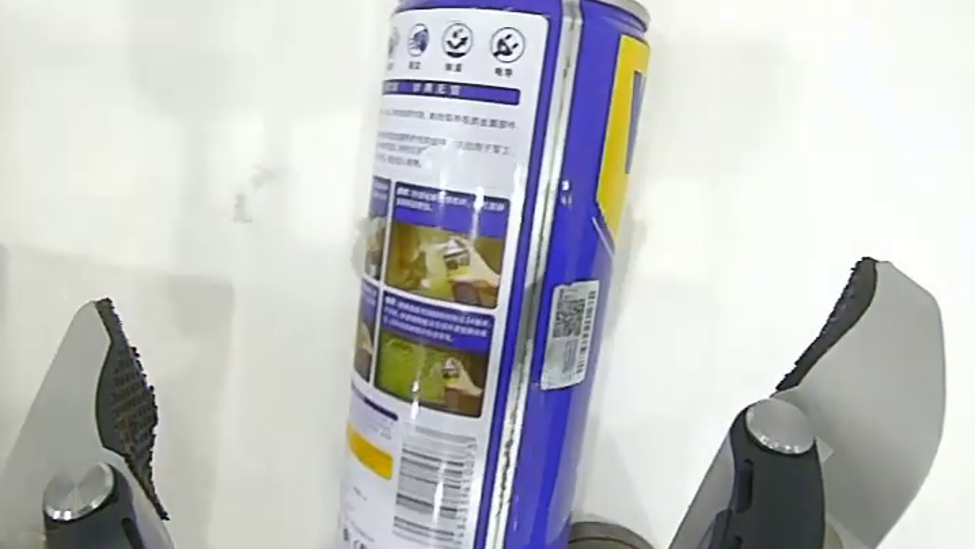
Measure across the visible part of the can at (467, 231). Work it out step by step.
Real size: about 5.7 cm
Opposite edges: (367, 217), (615, 254)
Apparent size = sqrt((615 - 367)^2 + (254 - 217)^2) = 251 px
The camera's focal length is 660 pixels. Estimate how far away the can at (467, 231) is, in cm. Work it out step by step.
Distance = focal length * real size / apparent size = 660 * 5.7 / 251 = 15.0 cm
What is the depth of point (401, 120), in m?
0.14
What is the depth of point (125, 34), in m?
0.21
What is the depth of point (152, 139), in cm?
21.6
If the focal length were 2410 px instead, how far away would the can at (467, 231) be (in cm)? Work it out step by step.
Distance = focal length * real size / apparent size = 2410 * 5.7 / 251 = 54.7 cm
